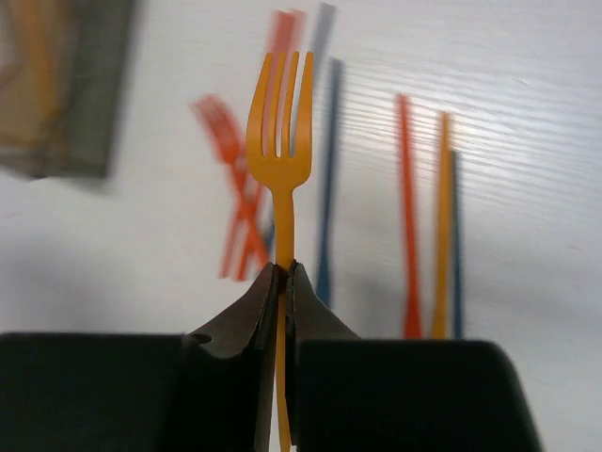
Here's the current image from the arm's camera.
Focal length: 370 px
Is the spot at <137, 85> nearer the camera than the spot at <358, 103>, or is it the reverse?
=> spot at <358, 103>
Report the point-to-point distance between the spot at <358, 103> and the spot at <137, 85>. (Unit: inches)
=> 6.9
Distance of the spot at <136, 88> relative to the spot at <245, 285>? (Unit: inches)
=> 6.9
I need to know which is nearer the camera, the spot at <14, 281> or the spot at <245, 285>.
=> spot at <245, 285>
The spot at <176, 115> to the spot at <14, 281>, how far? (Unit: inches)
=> 9.6
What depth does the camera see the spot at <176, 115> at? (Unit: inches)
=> 10.8
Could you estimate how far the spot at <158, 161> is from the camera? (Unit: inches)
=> 11.2
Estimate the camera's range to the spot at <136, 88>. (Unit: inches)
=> 11.2
